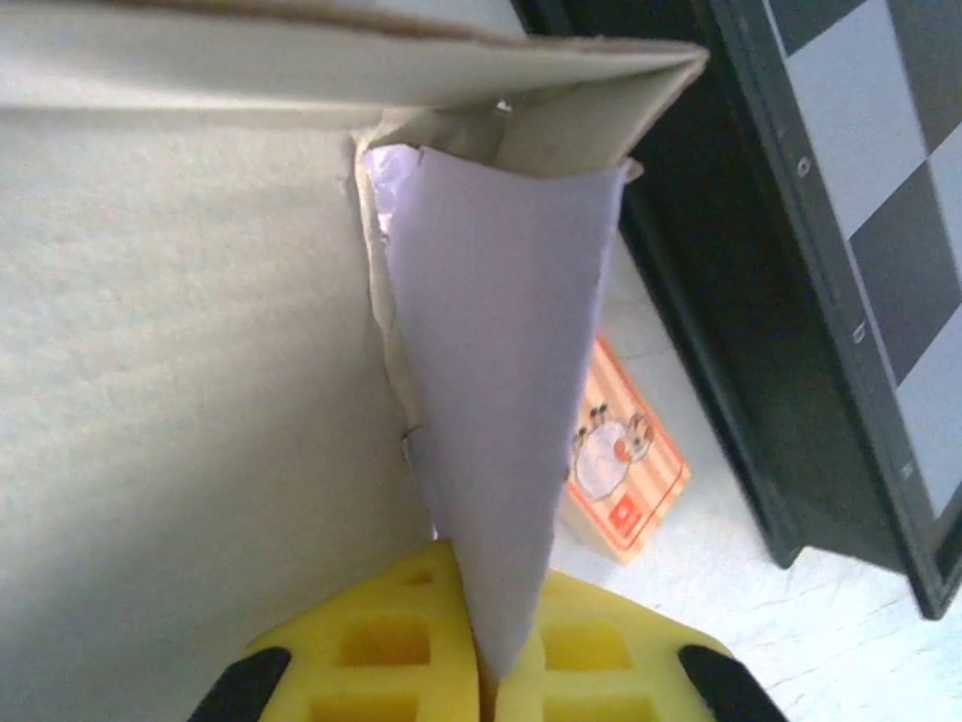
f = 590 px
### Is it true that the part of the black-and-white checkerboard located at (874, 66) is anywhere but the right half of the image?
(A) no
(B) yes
A

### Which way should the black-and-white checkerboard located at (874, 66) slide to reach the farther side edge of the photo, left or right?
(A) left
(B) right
A

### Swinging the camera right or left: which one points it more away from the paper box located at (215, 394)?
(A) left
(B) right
B

